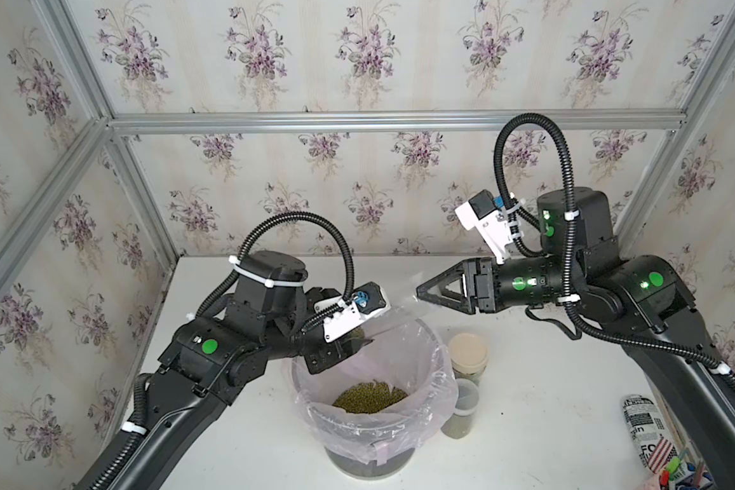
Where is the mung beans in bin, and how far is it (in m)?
(366, 398), 0.933 m
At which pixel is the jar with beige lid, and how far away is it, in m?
(469, 359), 0.856 m
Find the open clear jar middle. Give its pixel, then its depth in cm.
(459, 426), 92.1 cm
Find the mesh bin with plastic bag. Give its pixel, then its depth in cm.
(371, 412), 66.1 cm
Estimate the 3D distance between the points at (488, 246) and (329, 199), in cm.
67.6
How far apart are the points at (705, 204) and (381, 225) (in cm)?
71.3
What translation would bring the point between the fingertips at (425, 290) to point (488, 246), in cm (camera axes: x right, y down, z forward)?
6.9, -5.0, -6.2
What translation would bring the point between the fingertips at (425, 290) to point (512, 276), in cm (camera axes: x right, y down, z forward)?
9.5, -1.5, -7.6
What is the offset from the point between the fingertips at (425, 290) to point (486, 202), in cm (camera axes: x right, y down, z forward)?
6.8, -10.5, -5.5
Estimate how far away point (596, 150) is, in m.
1.062
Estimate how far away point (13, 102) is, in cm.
75.0
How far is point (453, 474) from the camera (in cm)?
87.3
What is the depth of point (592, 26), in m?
0.871
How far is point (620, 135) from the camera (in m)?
1.033
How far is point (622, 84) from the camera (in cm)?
94.2
